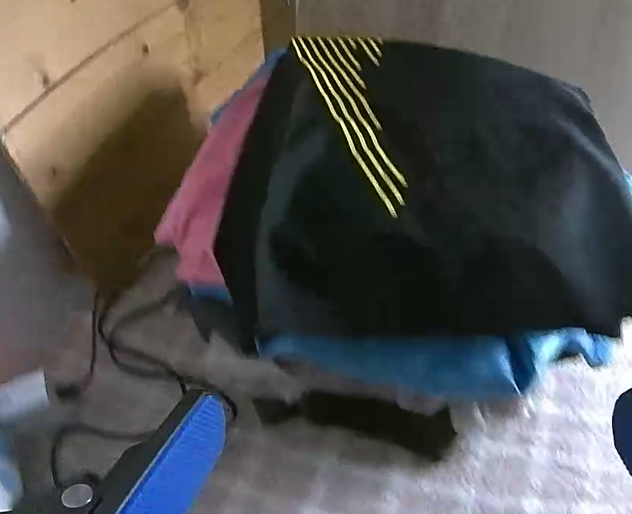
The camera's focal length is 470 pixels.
Q1. At what distance from the camera does the spot at pixel [335, 156] appear (centimetres)? Number only.
A1. 24.1

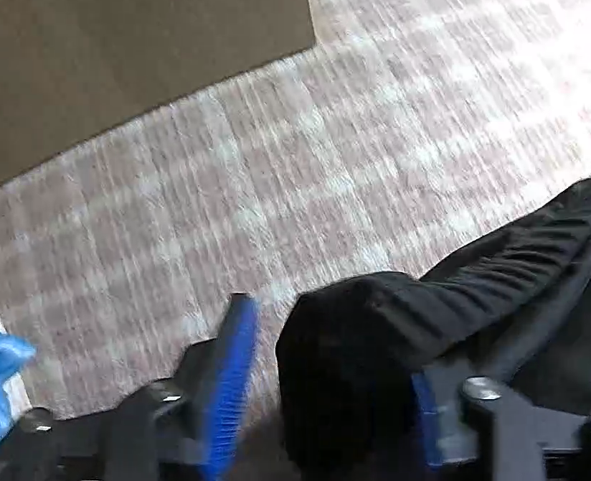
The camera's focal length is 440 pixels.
Q2. At what distance from the camera does the spot at pixel [376, 216] appear (centimetres)? Number only.
A2. 21.6

